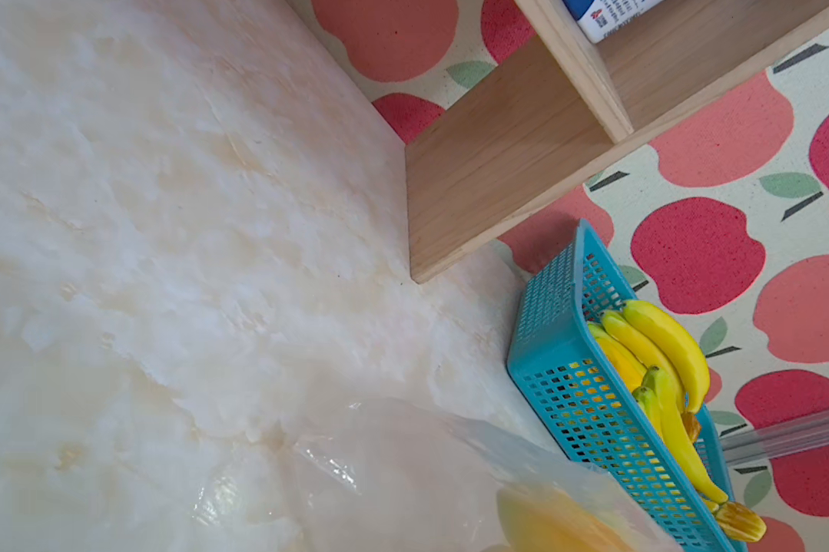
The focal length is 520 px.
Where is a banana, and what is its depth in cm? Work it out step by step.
Pixel: (644, 315)
Edge pixels: (639, 299), (704, 395)
Span in the image = √((704 − 639)² + (395 − 299)²) = 116 px
Physical span ≈ 14.2 cm
Distance from the camera = focal length × physical span ÷ span in the image = 520 × 14.2 ÷ 116 = 63.7 cm
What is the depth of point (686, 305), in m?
0.75
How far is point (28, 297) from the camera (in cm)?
23.9
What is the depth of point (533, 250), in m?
0.74
